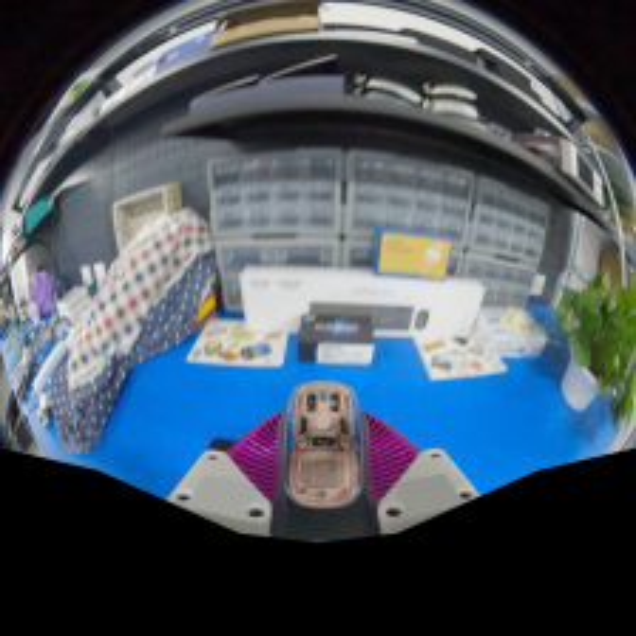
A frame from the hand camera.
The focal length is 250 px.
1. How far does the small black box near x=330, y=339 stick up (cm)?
5.6 centimeters.
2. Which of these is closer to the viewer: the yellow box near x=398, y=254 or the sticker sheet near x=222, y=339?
The yellow box.
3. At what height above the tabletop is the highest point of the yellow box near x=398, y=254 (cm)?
22.5 centimeters.
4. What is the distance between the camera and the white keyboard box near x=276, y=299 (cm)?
51.6 centimeters.
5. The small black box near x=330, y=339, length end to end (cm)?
13.2 centimeters.
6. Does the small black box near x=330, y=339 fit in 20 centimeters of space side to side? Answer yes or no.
Yes.
